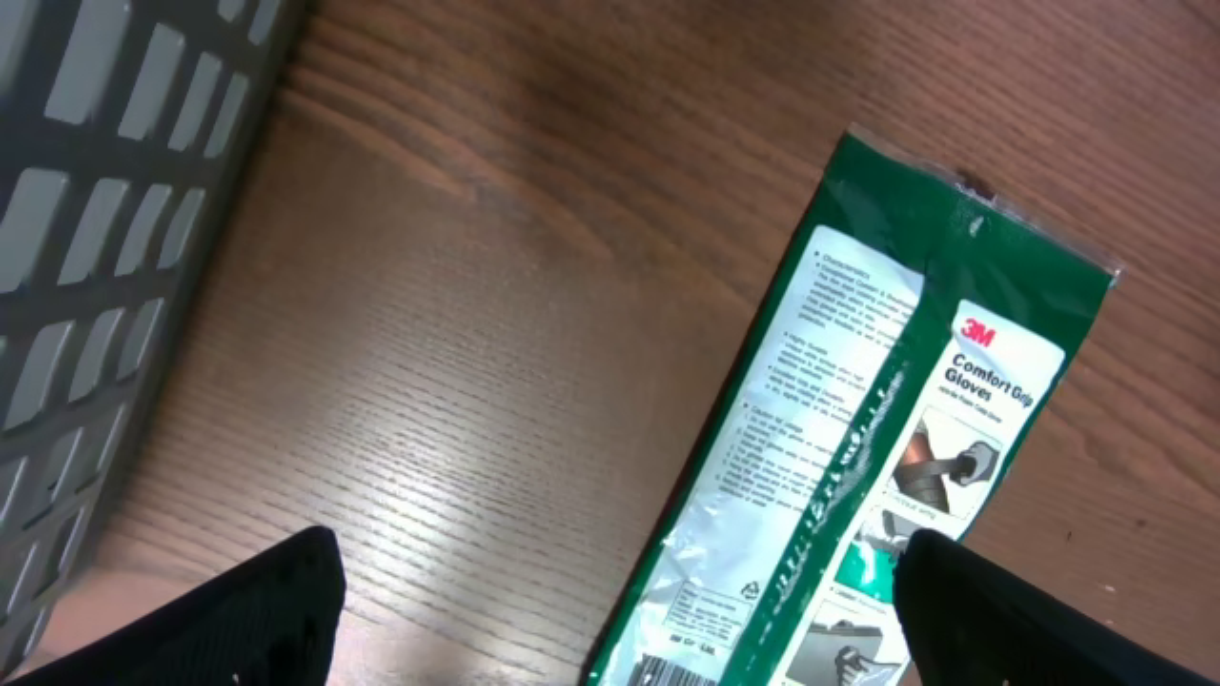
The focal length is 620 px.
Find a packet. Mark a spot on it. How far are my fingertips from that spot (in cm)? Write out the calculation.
Where the fingertips would meet: at (608, 563), depth ≈ 9.5 cm
Packet: at (929, 307), depth ≈ 25.9 cm
Ahead = object depth - fingertip depth = 25.9 - 9.5 = 16.4 cm
Right of the fingertips ≈ 13.3 cm
Down from the fingertips ≈ -4.9 cm
Straight-line distance = sqrt(ahead^2 + right^2 + down^2) = sqrt(16.4^2 + 13.3^2 + (-4.9)^2) = 21.7 cm
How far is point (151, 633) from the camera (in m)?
0.063
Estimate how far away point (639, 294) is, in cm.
25.6
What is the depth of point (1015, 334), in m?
0.265
